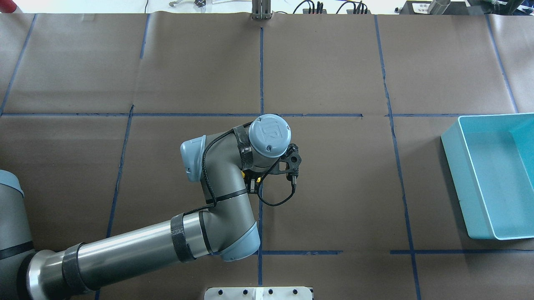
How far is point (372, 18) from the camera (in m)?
1.035
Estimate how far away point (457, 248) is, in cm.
76.6
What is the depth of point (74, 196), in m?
0.800
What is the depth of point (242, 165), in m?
0.521
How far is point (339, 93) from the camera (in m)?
0.929
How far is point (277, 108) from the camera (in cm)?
90.4
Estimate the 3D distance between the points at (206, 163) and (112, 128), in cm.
53.6
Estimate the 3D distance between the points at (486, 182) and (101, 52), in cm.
125.5
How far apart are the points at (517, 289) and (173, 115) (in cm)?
103.5
